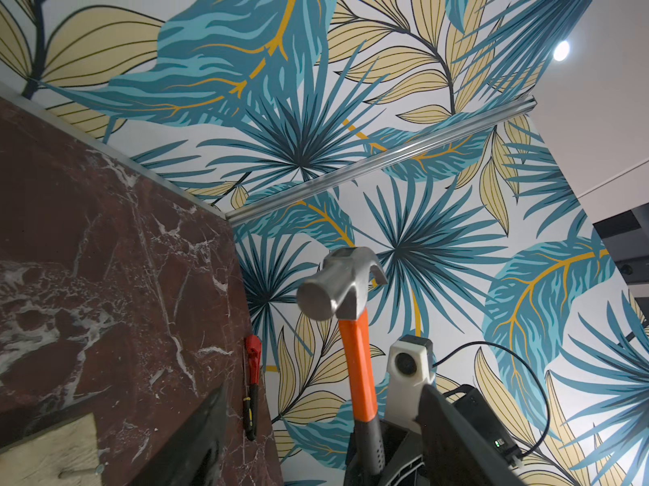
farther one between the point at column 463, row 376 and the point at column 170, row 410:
The point at column 463, row 376.
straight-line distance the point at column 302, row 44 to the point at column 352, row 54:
97 mm.
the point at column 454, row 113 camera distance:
754 mm.
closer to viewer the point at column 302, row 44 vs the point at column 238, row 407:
The point at column 302, row 44.
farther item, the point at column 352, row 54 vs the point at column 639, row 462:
The point at column 639, row 462.
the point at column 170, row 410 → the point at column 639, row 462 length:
957 mm.
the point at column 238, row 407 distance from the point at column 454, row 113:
878 mm.
